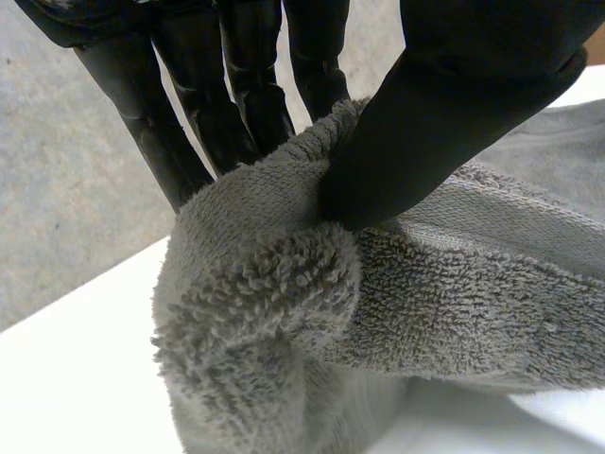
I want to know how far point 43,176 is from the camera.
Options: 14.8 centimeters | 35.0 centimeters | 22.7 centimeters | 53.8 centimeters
53.8 centimeters
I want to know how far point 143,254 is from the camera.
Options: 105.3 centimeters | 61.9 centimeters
61.9 centimeters
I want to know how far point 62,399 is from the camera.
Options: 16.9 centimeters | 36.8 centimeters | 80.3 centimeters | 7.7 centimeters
36.8 centimeters
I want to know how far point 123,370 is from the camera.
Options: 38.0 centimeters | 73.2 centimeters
38.0 centimeters
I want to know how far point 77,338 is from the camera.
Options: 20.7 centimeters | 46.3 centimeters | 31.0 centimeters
46.3 centimeters
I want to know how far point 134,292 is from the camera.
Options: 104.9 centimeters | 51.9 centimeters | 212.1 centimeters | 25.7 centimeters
51.9 centimeters
